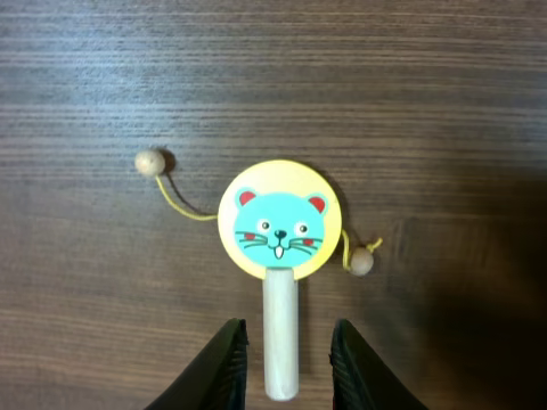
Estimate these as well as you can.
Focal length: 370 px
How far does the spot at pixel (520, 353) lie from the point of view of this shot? It's 16.4 centimetres away.
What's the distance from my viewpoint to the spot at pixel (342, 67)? It's roughly 14.5 centimetres from the lens.
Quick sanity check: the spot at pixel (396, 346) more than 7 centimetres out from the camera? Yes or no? yes
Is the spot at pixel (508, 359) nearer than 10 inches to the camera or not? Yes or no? yes
